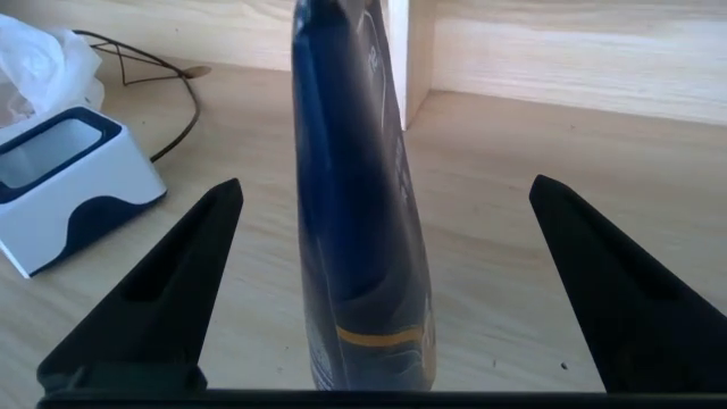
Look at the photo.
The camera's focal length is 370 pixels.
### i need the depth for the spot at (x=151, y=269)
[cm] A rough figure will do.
approximately 8 cm

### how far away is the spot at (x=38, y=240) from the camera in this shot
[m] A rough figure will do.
approximately 0.25 m

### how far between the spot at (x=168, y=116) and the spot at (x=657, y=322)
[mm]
approximately 480 mm

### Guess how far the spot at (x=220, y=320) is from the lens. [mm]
approximately 222 mm

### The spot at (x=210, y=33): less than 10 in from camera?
nope

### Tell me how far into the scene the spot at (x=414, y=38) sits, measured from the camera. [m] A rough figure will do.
approximately 0.33 m

